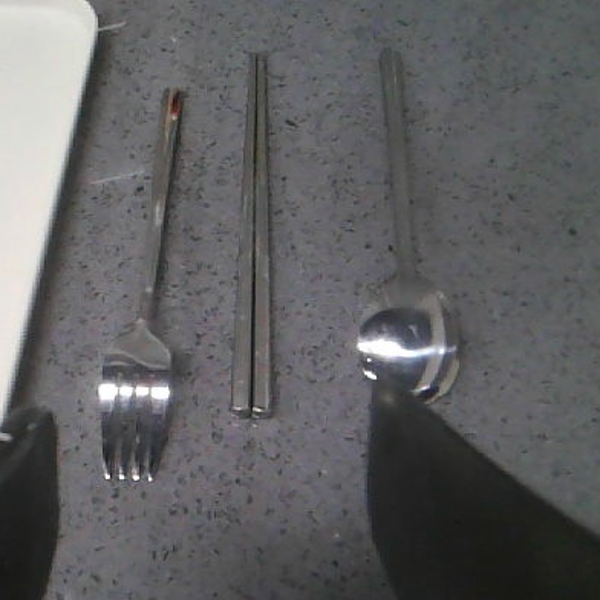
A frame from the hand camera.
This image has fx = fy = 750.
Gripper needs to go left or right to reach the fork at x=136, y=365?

Left

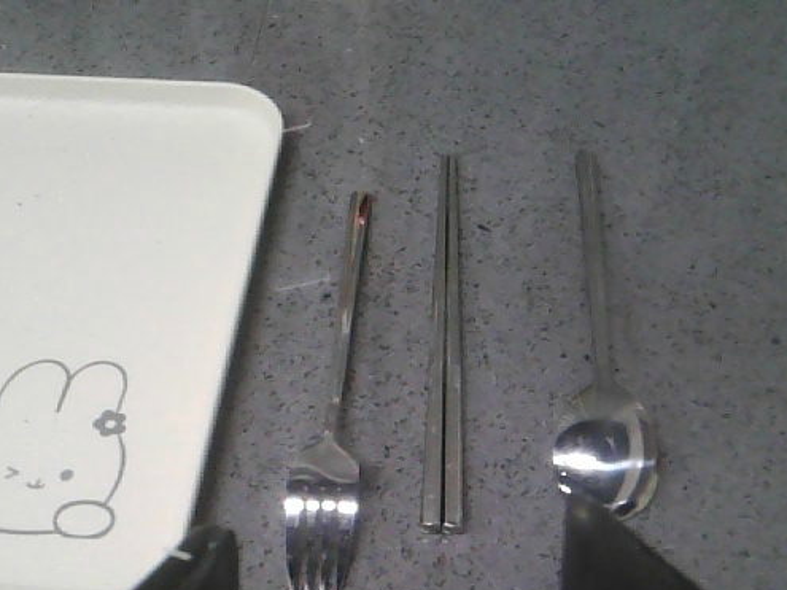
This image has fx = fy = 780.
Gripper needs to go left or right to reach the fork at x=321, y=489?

Left

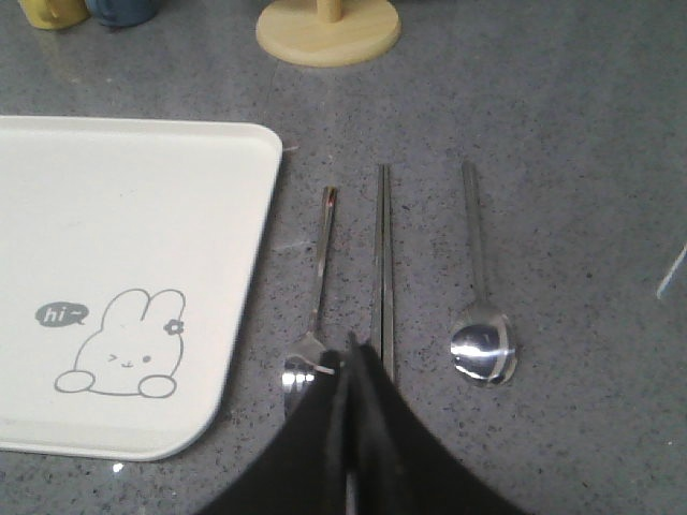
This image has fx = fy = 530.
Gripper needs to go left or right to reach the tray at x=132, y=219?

Left

